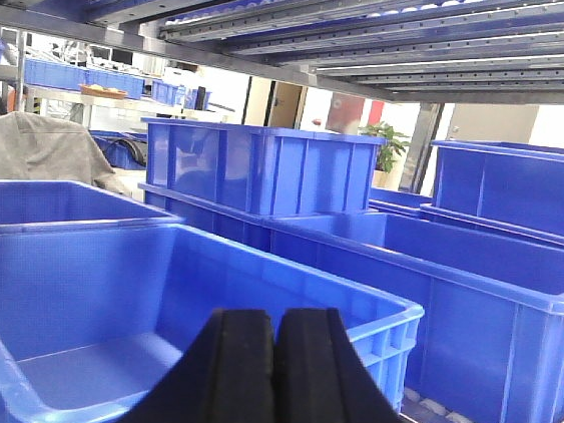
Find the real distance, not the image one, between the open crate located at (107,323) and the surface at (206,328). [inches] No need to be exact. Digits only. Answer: 23
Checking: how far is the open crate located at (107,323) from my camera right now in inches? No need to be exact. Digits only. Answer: 25
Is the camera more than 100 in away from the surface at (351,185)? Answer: no
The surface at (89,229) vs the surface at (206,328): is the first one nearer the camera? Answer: no
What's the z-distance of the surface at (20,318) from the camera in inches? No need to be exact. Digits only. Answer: 22
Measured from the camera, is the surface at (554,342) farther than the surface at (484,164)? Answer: no
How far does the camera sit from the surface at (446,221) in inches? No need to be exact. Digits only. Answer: 43
